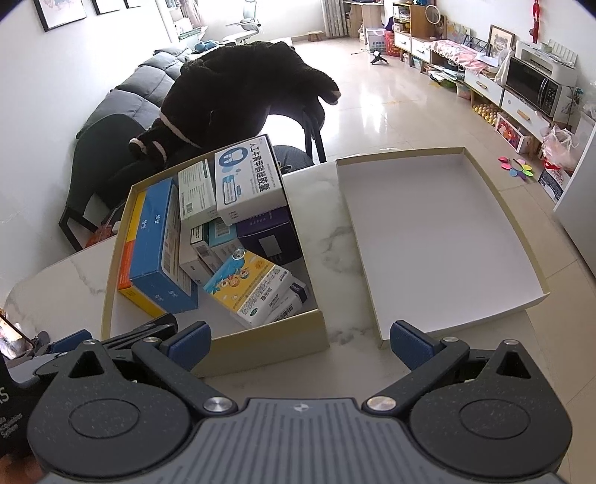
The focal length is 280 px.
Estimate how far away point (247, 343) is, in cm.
24.8
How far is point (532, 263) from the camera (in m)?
0.296
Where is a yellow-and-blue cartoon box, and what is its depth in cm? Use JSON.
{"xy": [246, 285], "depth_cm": 29.5}
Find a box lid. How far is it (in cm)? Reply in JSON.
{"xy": [440, 238], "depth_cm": 37.0}
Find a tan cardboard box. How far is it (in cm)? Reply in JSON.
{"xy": [261, 339], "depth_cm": 24.7}
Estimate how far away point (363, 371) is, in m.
0.298
